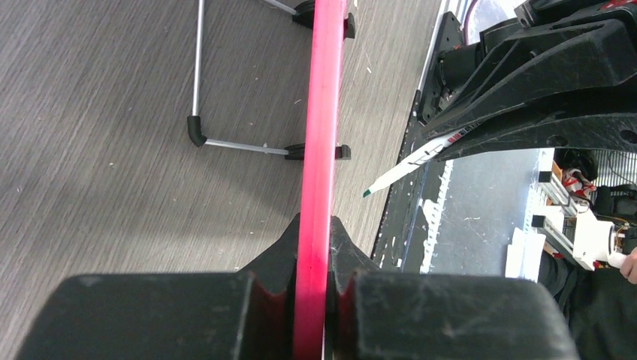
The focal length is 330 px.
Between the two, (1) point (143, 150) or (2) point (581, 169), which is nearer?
(1) point (143, 150)

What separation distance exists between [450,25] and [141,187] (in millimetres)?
511

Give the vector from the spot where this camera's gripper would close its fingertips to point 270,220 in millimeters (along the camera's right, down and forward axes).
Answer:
(-46, 20, 176)

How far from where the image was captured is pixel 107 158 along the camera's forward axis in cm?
23.8

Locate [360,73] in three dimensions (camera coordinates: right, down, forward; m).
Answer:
(0.052, -0.136, 0.403)

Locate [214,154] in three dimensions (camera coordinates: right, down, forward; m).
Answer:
(-0.092, -0.024, 0.289)

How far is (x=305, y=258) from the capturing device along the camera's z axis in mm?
75

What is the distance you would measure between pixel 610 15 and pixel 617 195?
4.008 m

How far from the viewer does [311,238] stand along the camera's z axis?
0.249 feet

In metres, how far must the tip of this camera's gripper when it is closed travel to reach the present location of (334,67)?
0.084

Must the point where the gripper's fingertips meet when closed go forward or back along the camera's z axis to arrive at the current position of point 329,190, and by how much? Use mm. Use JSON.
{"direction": "back", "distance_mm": 72}

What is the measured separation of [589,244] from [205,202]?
1064mm

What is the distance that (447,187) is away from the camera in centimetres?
52.7

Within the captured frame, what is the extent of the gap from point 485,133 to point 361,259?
0.141 meters

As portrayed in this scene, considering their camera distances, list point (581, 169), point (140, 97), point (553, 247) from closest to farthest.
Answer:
point (140, 97) → point (553, 247) → point (581, 169)

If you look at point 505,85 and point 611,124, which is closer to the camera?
point 611,124

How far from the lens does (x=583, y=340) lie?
91.5 cm

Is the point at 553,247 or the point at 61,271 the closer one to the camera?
the point at 61,271

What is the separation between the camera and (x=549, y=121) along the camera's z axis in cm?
16.4

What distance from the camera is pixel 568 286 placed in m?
0.966

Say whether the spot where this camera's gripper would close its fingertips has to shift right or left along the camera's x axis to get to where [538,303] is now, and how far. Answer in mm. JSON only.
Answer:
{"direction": "right", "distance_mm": 25}

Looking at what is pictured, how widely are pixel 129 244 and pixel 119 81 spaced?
12.4 cm

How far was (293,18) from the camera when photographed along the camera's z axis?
339mm

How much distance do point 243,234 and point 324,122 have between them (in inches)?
9.79

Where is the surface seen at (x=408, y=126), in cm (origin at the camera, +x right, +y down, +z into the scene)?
(12.9, -8.0, 46.5)

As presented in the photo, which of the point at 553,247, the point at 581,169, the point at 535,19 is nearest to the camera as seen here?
the point at 535,19

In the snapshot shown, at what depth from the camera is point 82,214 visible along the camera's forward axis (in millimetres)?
229
